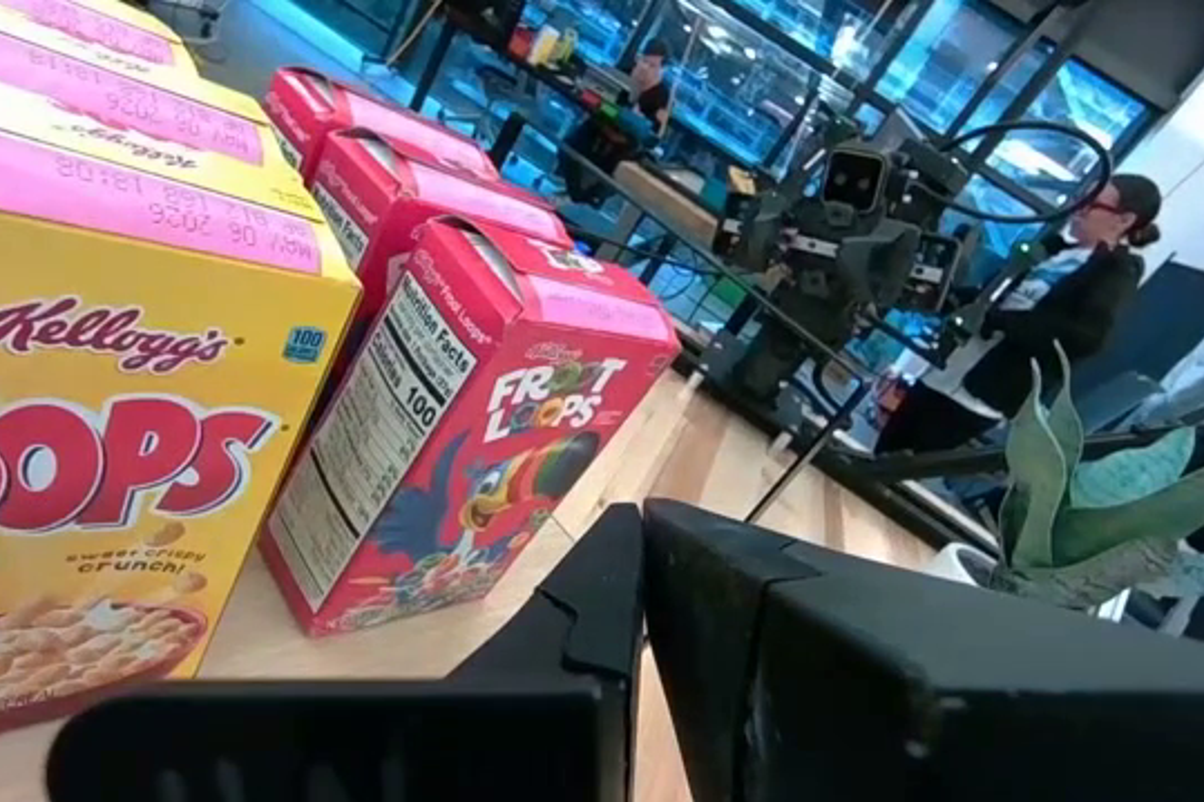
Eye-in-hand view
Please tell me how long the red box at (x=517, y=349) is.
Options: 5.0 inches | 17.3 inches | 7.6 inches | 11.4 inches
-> 5.0 inches
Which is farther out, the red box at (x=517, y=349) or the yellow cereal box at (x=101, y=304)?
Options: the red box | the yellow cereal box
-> the red box
